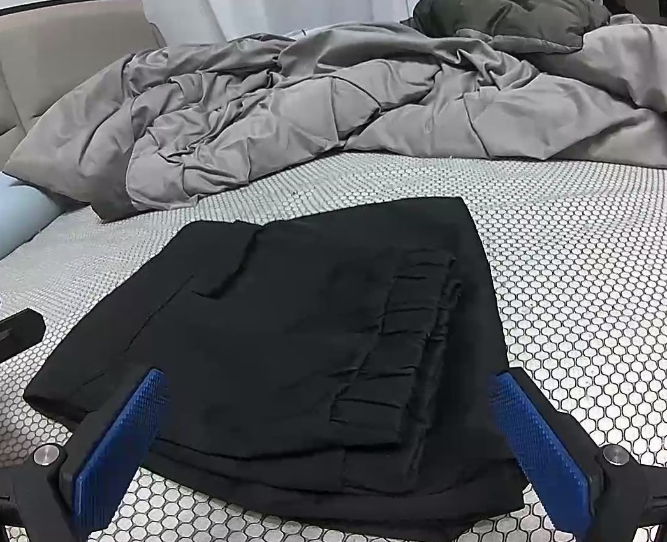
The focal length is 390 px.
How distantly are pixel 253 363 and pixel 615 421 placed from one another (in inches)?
8.42

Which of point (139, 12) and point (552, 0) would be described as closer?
point (552, 0)

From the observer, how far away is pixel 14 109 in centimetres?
96.2

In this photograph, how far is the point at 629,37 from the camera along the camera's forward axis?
15.03 inches

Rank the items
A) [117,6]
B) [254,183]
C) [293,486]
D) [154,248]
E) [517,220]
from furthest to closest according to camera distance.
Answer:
[117,6] → [254,183] → [154,248] → [517,220] → [293,486]

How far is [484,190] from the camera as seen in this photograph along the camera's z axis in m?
0.434

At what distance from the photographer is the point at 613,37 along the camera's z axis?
0.406 metres

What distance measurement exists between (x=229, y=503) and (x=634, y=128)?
61.3 centimetres

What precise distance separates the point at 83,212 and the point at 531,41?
0.992 metres

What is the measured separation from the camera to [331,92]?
0.660 m

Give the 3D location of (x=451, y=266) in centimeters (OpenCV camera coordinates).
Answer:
(8.6, -0.3, 28.3)

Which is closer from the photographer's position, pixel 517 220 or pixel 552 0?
pixel 517 220

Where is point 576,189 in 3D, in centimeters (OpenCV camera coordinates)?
(27.8, -9.2, 38.7)

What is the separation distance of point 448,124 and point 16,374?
65.0cm

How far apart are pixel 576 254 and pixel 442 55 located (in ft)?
1.543

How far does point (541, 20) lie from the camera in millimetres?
504

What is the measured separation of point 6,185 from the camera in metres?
0.754

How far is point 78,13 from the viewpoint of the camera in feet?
3.816

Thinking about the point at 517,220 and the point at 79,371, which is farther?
the point at 517,220

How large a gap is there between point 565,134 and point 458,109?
0.560 ft

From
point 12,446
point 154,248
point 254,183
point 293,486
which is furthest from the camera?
point 254,183

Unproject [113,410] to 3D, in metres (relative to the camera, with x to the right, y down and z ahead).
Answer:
(-0.055, 0.035, 0.084)

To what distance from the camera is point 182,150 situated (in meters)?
0.714
